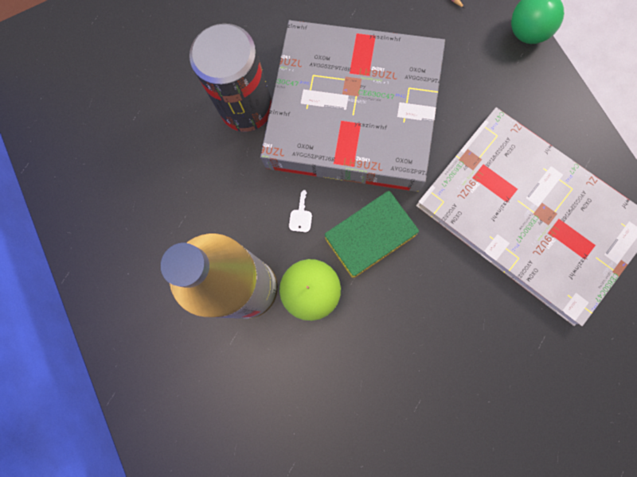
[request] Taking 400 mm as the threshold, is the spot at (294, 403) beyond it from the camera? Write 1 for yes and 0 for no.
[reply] 1
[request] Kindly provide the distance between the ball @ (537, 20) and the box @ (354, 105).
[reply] About 229 mm.
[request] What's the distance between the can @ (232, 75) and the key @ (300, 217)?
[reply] roughly 174 mm
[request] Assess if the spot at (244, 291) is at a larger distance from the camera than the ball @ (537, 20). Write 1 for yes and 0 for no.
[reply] 0
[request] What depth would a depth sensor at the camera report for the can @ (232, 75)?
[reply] Around 440 mm.
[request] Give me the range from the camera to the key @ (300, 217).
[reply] Maybe 532 mm.
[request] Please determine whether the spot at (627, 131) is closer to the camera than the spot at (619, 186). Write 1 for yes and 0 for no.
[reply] 0
